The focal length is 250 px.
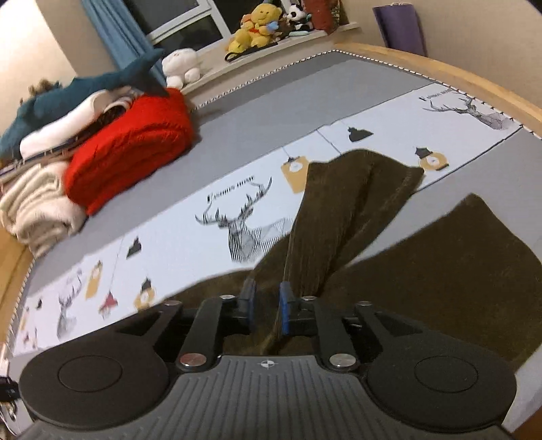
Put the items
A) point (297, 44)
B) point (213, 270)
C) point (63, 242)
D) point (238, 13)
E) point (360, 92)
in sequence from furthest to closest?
point (238, 13)
point (297, 44)
point (63, 242)
point (360, 92)
point (213, 270)

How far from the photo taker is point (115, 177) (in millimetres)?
846

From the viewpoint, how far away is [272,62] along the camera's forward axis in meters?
1.135

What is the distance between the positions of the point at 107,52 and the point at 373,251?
210.3 centimetres

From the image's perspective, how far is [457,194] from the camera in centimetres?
31.4

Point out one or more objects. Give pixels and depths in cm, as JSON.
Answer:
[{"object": "white printed strip", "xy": [190, 234], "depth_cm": 52.7}, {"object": "folded leg", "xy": [352, 203], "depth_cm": 37.1}, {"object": "red folded blanket", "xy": [129, 149], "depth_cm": 76.4}]

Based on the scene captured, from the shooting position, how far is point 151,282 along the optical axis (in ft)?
1.567

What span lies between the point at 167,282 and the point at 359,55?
3.875 ft

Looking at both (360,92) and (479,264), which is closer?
(479,264)

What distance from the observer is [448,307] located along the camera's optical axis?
0.743 ft

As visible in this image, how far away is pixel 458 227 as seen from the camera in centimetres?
27.7

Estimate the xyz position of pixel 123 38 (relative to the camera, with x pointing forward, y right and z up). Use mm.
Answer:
(1207, -1038, 1352)

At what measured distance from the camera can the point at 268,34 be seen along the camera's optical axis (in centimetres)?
113.6

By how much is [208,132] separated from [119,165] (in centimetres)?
36.5

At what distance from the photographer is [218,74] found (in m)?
1.136

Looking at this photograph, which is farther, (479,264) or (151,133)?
(151,133)

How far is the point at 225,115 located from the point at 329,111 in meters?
0.493

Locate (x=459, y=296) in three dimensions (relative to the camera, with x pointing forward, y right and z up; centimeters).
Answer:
(22.6, 22.3, -8.1)
